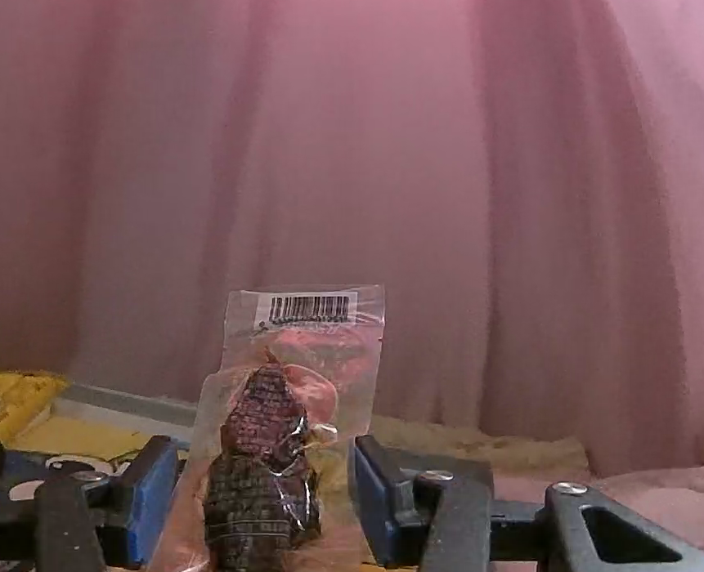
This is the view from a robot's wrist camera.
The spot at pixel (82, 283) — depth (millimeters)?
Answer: 538 mm.
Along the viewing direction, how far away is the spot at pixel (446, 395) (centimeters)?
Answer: 51.7 cm.
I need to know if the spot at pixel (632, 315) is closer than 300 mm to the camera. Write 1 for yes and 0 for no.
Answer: 0
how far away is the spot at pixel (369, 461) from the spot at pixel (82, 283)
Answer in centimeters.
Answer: 49.3 cm.
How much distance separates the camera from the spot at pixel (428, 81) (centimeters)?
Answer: 46.8 cm.
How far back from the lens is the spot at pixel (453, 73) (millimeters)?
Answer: 463 mm.
